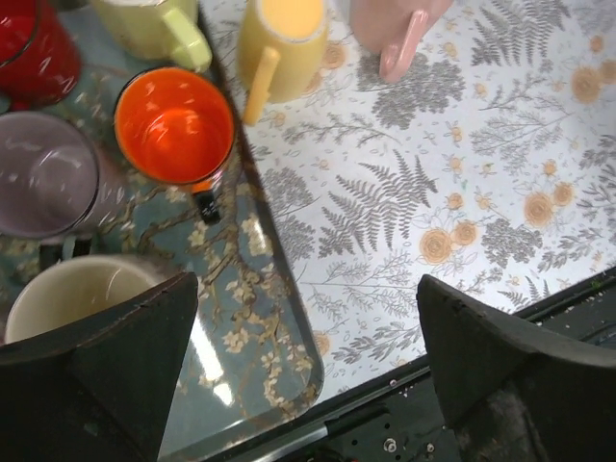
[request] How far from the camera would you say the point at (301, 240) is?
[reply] around 39.4 cm
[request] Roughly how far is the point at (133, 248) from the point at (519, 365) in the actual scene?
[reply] around 34.6 cm
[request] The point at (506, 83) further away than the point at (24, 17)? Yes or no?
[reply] yes
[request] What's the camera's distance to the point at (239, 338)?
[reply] around 37.7 cm
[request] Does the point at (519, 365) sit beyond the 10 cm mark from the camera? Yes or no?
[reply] no
